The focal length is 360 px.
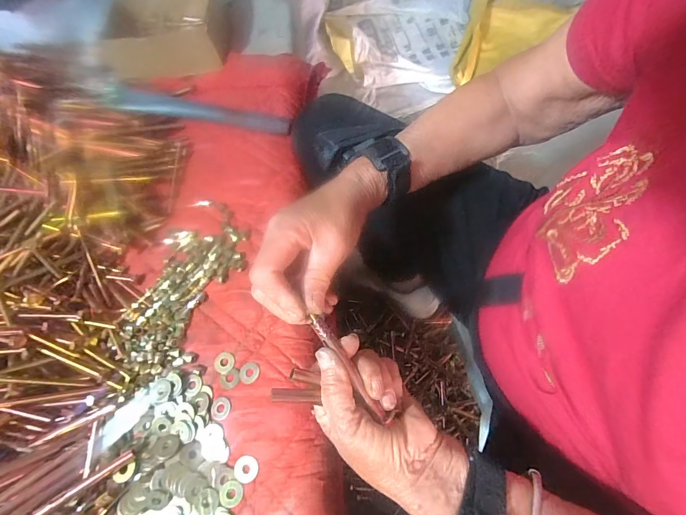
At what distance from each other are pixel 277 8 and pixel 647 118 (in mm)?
668

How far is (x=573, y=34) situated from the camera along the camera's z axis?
259 mm

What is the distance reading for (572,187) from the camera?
0.878ft

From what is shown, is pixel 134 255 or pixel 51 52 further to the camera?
pixel 51 52

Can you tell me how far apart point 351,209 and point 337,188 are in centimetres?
2.3

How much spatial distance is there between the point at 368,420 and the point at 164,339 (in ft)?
0.866

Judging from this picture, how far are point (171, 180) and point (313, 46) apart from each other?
2.471 ft

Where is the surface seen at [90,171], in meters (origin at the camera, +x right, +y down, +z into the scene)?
(-0.338, -0.115, 0.475)

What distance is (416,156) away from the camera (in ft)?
1.026

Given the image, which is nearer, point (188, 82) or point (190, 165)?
point (190, 165)

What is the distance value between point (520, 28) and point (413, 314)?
919 mm

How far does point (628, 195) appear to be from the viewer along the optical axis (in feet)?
0.707

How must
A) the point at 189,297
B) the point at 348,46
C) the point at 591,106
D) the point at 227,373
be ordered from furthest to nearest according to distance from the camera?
the point at 348,46, the point at 189,297, the point at 227,373, the point at 591,106

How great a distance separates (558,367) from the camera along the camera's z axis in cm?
27.8

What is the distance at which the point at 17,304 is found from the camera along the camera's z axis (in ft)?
1.280

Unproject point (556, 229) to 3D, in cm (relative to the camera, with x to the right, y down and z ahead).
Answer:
(15.9, -2.1, 26.5)

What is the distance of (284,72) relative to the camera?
0.558 m

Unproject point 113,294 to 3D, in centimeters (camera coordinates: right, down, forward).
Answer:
(-28.4, 4.6, 44.0)

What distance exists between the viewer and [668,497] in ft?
0.688

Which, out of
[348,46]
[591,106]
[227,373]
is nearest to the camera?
[591,106]

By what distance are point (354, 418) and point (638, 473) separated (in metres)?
0.181

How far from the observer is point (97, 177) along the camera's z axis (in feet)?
1.559
